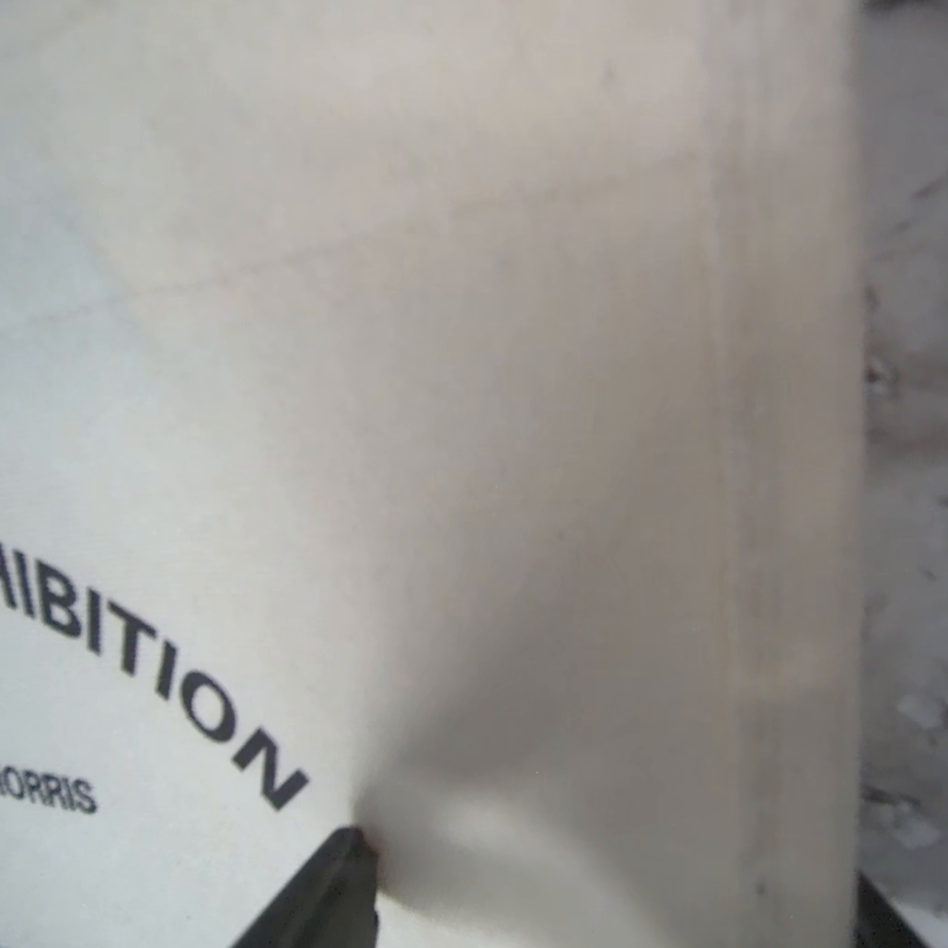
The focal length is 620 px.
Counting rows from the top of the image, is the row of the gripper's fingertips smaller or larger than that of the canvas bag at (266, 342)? larger
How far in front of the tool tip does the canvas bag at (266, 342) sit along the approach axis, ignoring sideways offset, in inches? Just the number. 0.5
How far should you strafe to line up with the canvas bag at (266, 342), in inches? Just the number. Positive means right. -1.4
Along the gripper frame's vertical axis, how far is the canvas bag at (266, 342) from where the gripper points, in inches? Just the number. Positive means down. -2.8
